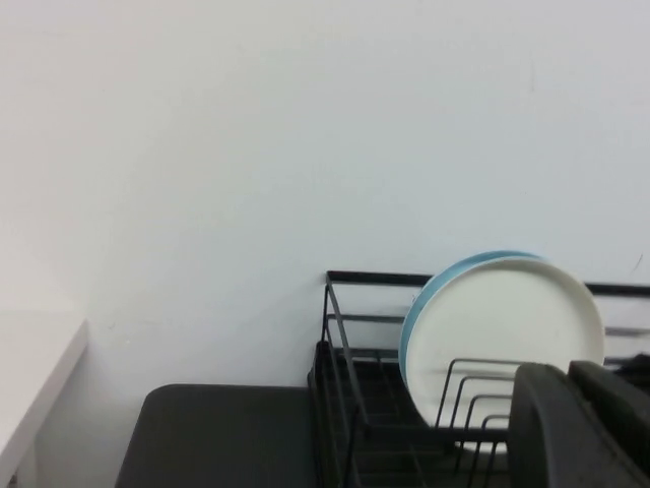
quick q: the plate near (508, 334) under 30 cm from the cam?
no
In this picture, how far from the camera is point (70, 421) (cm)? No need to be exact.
78
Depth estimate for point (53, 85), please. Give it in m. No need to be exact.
0.63
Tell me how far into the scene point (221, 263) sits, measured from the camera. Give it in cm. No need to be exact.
72
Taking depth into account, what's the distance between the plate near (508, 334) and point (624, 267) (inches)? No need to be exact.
9
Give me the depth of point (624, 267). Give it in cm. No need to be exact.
76
